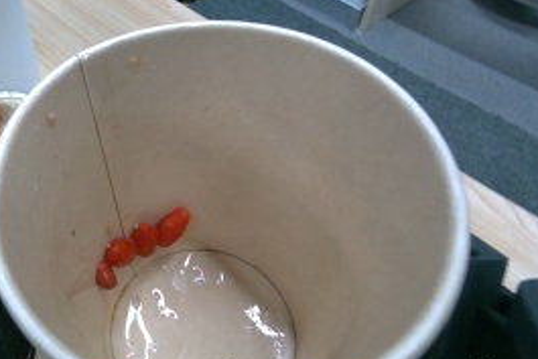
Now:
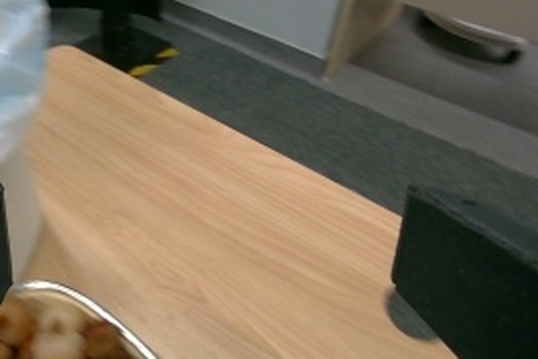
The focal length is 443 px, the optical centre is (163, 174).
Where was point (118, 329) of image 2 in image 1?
hidden
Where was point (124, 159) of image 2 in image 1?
hidden
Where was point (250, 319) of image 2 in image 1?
hidden
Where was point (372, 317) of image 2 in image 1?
hidden
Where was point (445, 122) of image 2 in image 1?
[477, 86]
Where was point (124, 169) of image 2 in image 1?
hidden
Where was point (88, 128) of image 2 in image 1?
[95, 22]
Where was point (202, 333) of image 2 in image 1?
hidden
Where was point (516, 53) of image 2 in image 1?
out of view
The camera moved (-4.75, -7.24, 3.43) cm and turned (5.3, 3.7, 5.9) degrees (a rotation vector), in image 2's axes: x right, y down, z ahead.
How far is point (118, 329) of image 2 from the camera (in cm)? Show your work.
In image 1: hidden, so can't triangulate
Depth ≈ 21.2 cm
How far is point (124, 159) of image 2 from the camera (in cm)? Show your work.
In image 1: hidden, so can't triangulate
Depth ≈ 47.8 cm
